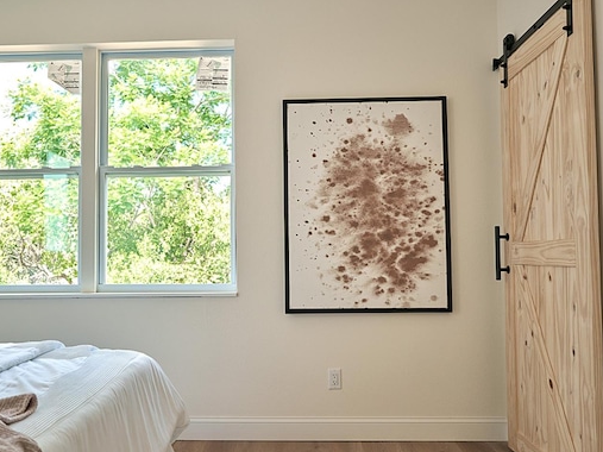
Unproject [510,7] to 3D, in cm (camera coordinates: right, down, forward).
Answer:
(116, -121, 313)

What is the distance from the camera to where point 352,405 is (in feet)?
10.5

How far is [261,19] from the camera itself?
333 centimetres

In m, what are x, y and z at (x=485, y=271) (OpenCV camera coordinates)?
(1.07, 0.27, 3.26)

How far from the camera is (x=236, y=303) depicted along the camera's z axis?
3243mm

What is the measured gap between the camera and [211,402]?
3.21 m

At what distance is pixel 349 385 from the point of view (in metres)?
3.22

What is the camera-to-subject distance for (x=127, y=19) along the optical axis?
332 cm

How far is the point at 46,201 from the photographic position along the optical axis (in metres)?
3.37

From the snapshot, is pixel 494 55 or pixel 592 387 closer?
pixel 592 387

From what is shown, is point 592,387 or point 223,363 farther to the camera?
point 223,363

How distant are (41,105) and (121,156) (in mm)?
624

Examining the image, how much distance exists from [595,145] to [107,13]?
2.76m

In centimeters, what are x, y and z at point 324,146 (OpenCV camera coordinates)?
(13, -47, 327)

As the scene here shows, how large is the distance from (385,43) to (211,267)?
1699 mm

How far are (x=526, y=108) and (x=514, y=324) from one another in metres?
1.13

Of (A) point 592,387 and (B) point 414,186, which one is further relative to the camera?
(B) point 414,186

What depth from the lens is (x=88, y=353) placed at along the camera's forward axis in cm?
215

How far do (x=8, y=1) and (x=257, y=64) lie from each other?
159cm

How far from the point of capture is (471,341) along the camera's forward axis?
323 cm

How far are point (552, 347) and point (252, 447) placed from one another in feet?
5.37
